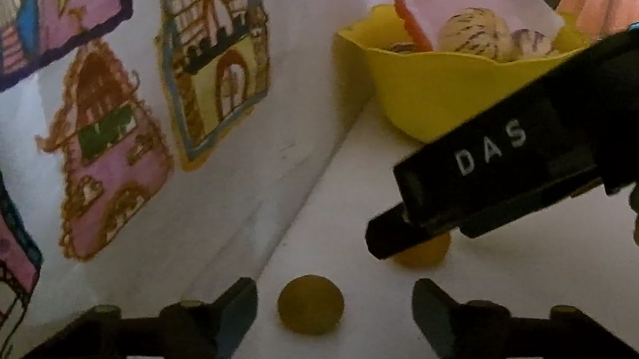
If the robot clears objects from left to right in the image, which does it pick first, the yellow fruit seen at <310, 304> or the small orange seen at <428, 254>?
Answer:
the yellow fruit
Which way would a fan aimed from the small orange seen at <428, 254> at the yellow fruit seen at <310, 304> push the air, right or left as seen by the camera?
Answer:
left
